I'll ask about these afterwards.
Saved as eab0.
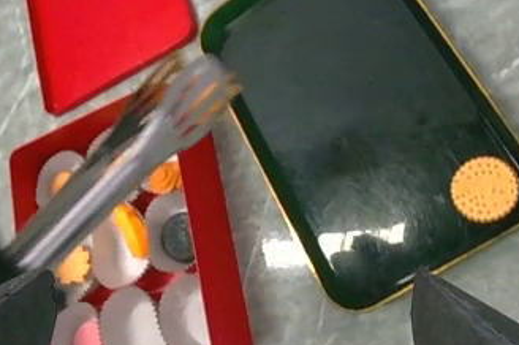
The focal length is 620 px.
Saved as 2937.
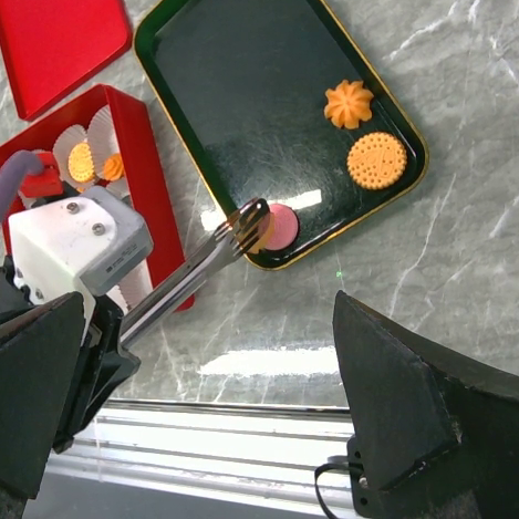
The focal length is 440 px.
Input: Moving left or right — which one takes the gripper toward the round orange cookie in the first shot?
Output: right
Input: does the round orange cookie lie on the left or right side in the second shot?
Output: right
